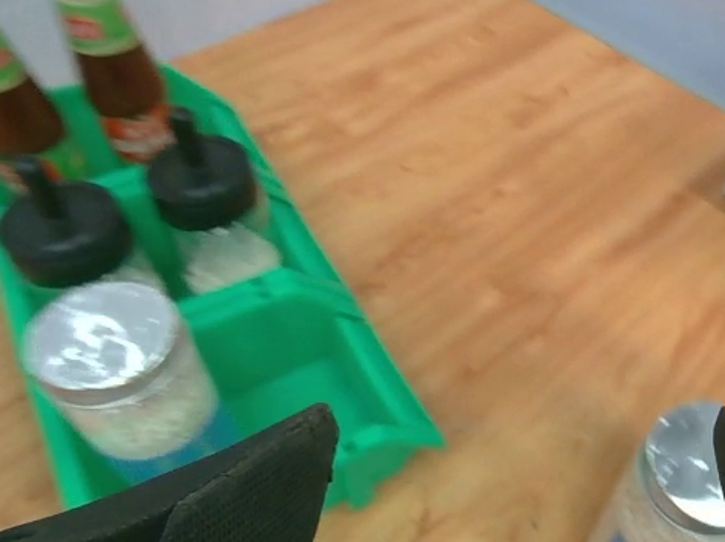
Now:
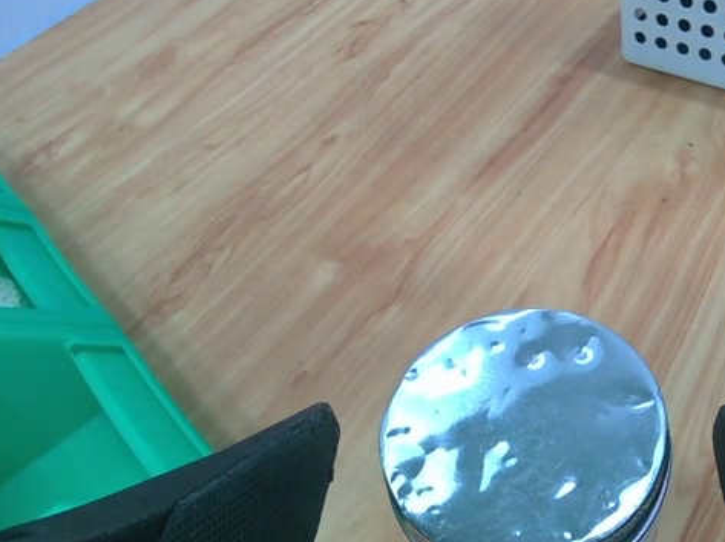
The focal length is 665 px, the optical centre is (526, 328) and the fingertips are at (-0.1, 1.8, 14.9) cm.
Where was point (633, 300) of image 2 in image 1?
[703, 382]
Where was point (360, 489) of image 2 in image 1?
[505, 460]
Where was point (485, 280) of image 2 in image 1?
[604, 337]
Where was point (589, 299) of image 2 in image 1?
[674, 372]
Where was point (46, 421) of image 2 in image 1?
[296, 352]
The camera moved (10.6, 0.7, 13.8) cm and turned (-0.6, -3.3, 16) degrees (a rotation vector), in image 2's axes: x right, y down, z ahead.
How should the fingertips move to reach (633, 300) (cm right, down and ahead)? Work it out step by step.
Match in image 1: (703, 382)
Lens distortion: small
Without the rotation = (703, 382) rotated by (0.6, 3.3, -16) degrees = (751, 319)
Disparity in x = 751 - 633 = 118 px
Pixels from centre = 751 - 526 = 225 px
Depth = (focal length * move right - pixels from centre * move ahead) / disparity = (665 * 10.6 - 225 * 13.8) / 118 = (7049 - 3105) / 118 = 3944 / 118 = 33.4 cm
Right of the camera = (x - centre x) * depth / focal length = (633 - 526) * 33.4 / 665 = 5.4 cm
Down from the camera = (y - centre y) * depth / focal length = (300 - 328) * 33.4 / 665 = -1.4 cm
From the fingertips = (right, down, depth) - fingertips = (5.4, -1.4, 33.4) - (-0.1, 1.8, 14.9) = (5.5, -3.2, 18.5) cm
If I closed now, would that point be between the fingertips? no
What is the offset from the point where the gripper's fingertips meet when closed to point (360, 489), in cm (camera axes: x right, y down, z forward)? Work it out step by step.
Match in image 1: (505, 460)
Lens distortion: small
Without the rotation = (505, 460) rotated by (0.6, 3.3, -16) degrees = (579, 448)
Disparity in x = 579 - 360 = 219 px
Pixels from centre = 579 - 526 = 53 px
Depth = (focal length * move right - pixels from centre * move ahead) / disparity = (665 * 10.6 - 53 * 13.8) / 219 = (7049 - 731.4) / 219 = 6317.6 / 219 = 28.8 cm
Right of the camera = (x - centre x) * depth / focal length = (360 - 526) * 28.8 / 665 = -7.2 cm
Down from the camera = (y - centre y) * depth / focal length = (489 - 328) * 28.8 / 665 = 7.0 cm
From the fingertips = (right, down, depth) - fingertips = (-7.2, 7.0, 28.8) - (-0.1, 1.8, 14.9) = (-7.1, 5.2, 13.9) cm
If I closed now, would that point be between the fingertips? no
